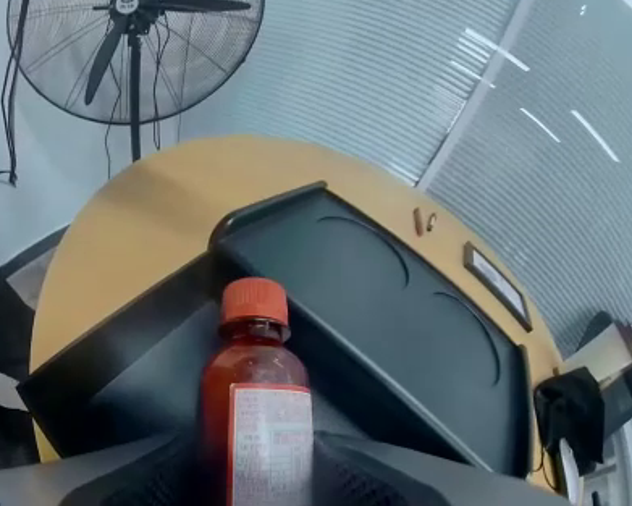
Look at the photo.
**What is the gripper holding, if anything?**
It is holding a reddish-brown bottle with an orange-red cap.

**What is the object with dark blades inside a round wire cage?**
It is an electric fan.

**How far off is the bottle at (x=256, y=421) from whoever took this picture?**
6.0 cm

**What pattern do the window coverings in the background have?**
Thin parallel stripes from the slats

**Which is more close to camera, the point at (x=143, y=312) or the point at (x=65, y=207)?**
The point at (x=143, y=312)

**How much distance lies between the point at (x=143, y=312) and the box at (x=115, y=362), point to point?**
3.6 cm

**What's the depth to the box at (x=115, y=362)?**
9.4 cm

